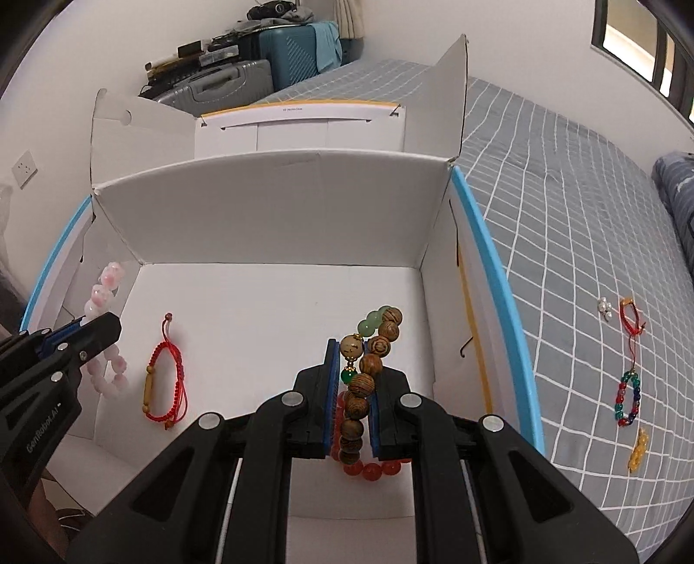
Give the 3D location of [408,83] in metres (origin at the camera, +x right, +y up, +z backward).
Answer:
(0.187, 0.690, -0.723)

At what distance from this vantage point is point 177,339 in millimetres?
205

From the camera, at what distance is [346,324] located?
223 millimetres

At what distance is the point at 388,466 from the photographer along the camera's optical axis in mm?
154

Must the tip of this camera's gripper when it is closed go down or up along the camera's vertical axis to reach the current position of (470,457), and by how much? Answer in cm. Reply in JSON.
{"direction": "down", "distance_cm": 1.7}

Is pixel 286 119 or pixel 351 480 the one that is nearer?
pixel 351 480

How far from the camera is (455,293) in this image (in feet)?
0.528

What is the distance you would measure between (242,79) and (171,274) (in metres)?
0.743

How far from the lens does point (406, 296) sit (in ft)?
0.787

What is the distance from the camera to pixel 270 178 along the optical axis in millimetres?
177

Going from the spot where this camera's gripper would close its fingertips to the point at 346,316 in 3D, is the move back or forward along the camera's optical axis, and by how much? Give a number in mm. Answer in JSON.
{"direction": "forward", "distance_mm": 98}

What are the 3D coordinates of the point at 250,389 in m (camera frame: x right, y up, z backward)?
(-0.081, -0.084, -0.186)

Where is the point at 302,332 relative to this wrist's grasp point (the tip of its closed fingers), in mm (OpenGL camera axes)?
(-44, -5, -88)

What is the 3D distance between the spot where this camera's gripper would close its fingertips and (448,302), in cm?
8.1

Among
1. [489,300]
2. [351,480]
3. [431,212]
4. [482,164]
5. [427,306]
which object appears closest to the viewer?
[489,300]

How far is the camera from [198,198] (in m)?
0.187

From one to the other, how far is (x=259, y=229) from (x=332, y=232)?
0.064 m

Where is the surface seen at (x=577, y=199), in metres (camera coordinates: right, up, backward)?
(0.479, 0.178, -0.404)

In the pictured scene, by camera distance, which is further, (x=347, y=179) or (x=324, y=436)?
(x=347, y=179)

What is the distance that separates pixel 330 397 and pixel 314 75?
114.0 cm

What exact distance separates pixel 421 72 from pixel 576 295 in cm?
98.2

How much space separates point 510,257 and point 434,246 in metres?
0.138

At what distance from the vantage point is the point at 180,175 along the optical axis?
0.165 m

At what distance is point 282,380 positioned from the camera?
19.3 cm

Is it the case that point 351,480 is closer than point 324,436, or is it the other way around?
point 324,436

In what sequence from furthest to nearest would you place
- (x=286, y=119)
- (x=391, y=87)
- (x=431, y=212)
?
(x=391, y=87)
(x=286, y=119)
(x=431, y=212)

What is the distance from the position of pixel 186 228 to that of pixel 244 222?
64 millimetres
